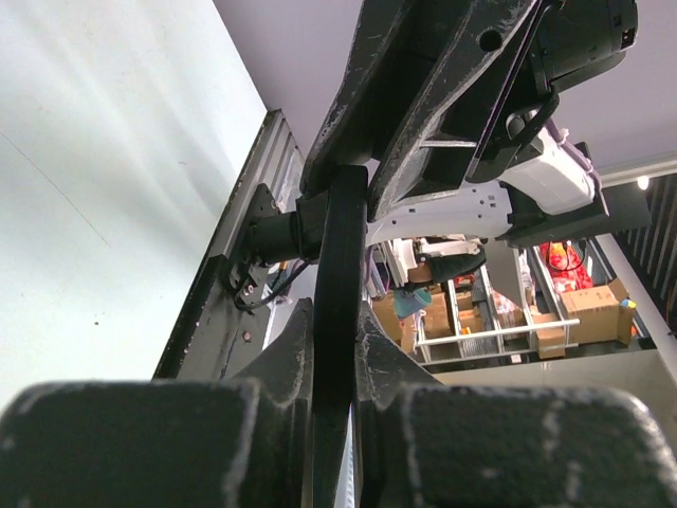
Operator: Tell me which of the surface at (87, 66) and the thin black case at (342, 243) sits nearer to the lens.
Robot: thin black case at (342, 243)
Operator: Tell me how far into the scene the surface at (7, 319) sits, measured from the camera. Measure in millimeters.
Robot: 247
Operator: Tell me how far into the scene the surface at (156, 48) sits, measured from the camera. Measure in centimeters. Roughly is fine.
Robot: 44
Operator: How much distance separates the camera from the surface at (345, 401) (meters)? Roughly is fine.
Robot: 0.11
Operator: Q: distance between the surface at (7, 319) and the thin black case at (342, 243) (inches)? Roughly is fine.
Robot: 10
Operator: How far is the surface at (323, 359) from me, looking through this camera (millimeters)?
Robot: 105
